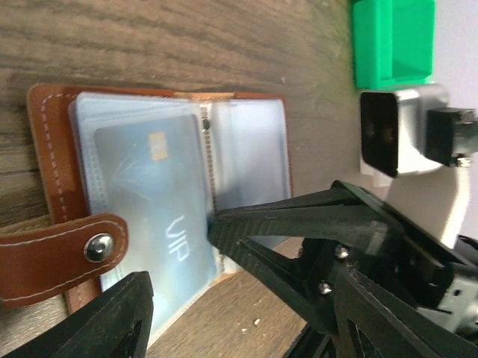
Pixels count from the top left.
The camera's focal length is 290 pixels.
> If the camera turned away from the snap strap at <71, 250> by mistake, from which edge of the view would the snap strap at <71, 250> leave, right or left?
left
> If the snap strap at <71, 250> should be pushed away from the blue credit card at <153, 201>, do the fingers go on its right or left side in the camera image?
right
